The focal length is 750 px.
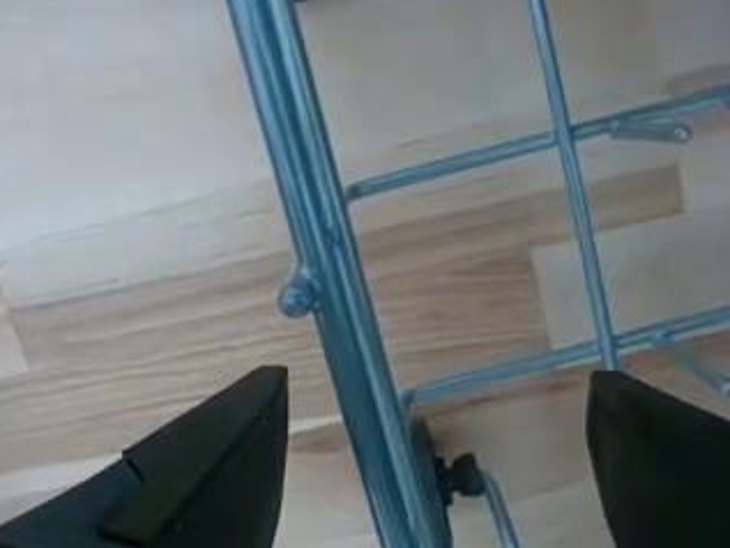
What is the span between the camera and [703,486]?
0.247 feet

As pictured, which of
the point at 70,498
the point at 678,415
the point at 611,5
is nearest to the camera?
the point at 70,498

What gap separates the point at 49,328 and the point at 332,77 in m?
0.13

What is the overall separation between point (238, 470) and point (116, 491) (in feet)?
0.05

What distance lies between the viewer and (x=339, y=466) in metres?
0.26

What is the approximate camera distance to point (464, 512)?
26.6cm

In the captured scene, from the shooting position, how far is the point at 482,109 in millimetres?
235

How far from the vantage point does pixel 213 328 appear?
252 mm

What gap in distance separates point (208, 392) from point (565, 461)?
0.416 ft

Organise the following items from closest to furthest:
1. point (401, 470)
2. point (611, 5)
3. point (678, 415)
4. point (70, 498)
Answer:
point (70, 498) → point (678, 415) → point (401, 470) → point (611, 5)

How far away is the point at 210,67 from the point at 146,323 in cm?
8.7

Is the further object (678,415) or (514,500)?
(514,500)

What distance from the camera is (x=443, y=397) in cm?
25.7

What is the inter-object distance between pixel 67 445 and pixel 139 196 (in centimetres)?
9.3

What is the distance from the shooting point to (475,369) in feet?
0.83

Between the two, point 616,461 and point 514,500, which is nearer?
point 616,461

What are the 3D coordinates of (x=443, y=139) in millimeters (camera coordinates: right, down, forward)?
(25, -43, 237)

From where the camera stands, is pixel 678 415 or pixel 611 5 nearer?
pixel 678 415

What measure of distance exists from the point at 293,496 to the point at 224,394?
18.3 cm

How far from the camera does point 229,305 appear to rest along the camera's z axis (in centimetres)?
25.1

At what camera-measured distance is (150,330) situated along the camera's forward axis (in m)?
0.25

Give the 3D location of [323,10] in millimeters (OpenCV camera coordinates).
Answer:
(-13, -81, 230)

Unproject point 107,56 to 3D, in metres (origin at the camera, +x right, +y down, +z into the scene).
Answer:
(-0.081, -0.068, 0.234)
